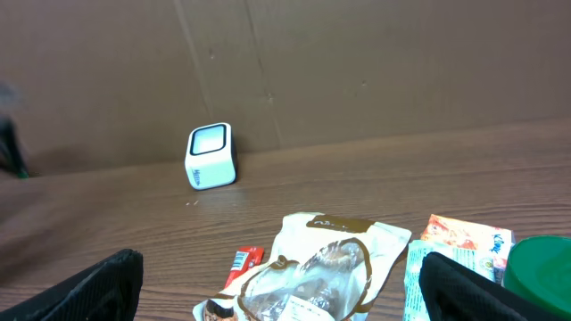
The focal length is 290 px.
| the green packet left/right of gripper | right |
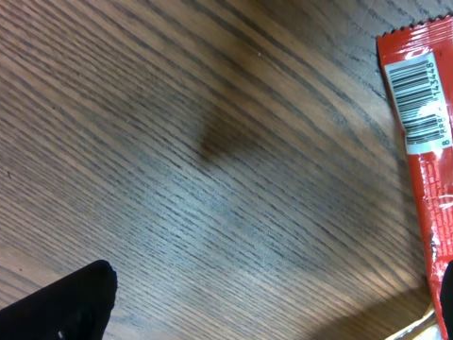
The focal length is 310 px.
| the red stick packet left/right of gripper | right |
